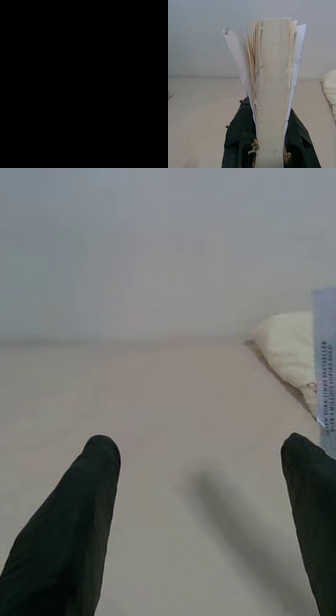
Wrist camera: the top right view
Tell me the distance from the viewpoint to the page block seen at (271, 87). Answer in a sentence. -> It's 7.1 cm away.
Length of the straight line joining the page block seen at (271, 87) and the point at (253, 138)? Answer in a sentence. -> That's roughly 2.5 cm.
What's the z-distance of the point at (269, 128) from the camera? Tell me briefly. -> 6.7 cm or so.
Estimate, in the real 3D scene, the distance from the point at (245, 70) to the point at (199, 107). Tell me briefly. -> Roughly 74.8 cm.
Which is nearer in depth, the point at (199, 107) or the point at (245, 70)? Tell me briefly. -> Should be the point at (245, 70).
